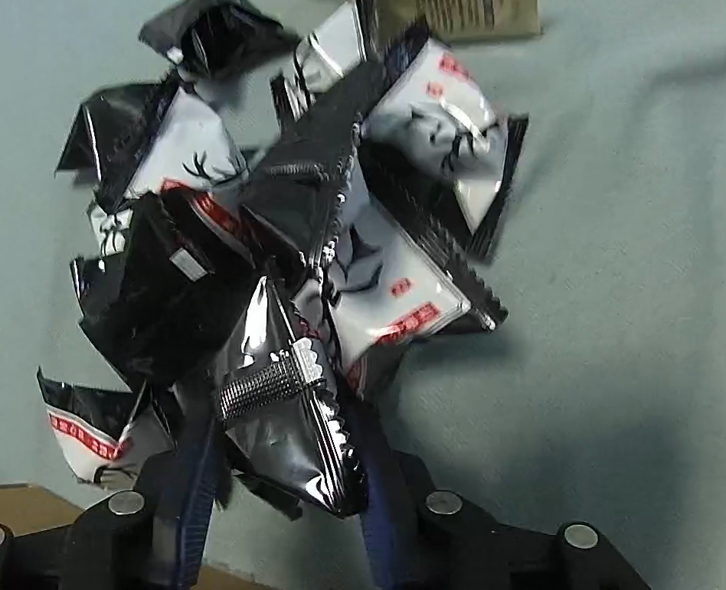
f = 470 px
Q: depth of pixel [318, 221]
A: Around 9 centimeters
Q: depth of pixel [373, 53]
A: Around 12 centimeters
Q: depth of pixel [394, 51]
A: Around 11 centimeters
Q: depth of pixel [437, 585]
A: Around 6 centimeters
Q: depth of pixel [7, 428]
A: Around 15 centimeters
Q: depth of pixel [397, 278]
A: Around 11 centimeters
